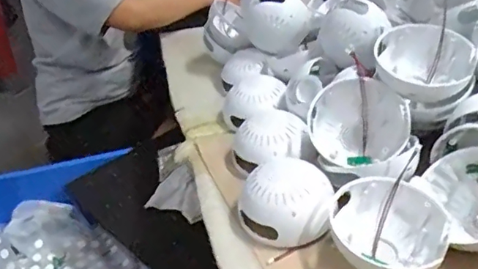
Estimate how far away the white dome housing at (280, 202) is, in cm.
57.9
